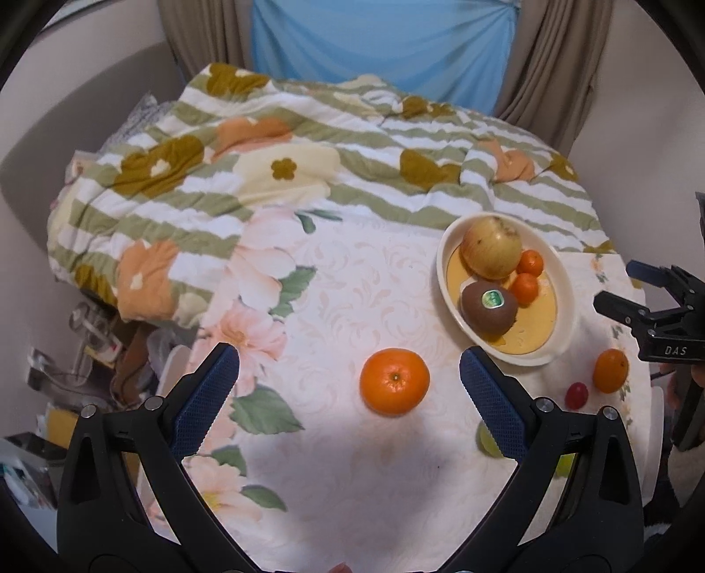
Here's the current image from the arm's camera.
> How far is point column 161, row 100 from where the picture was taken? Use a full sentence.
From where the picture was taken, point column 161, row 100 is about 90.1 centimetres away.
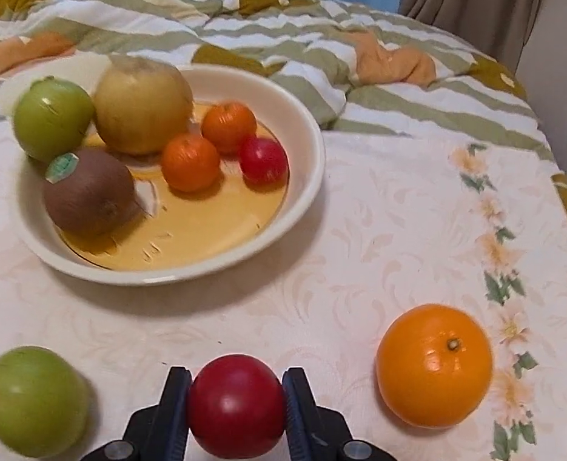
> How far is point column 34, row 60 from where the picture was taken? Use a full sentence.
From where the picture was taken, point column 34, row 60 is about 66.9 centimetres away.
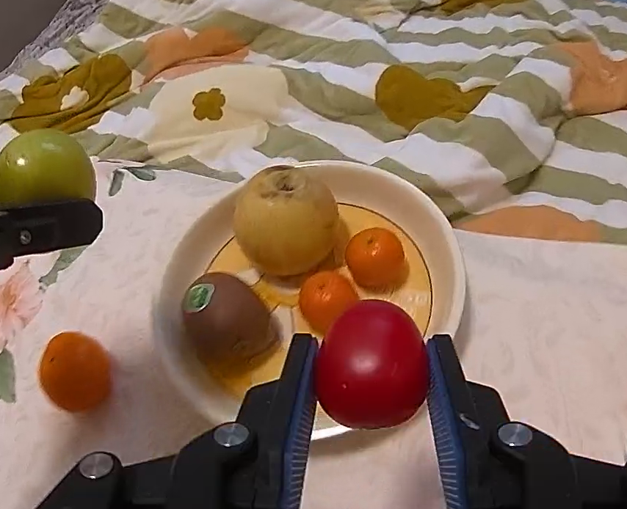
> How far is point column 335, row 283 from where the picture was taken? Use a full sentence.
From where the picture was taken, point column 335, row 283 is about 27.0 centimetres away.
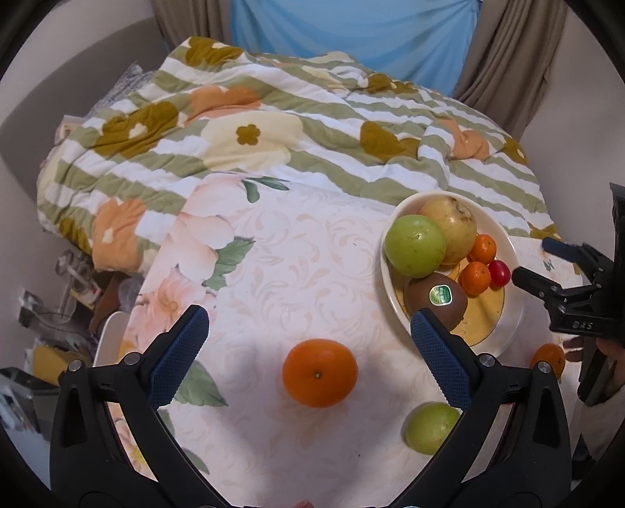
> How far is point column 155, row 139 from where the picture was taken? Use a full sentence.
From where the picture was taken, point column 155, row 139 is about 63.0 centimetres away.
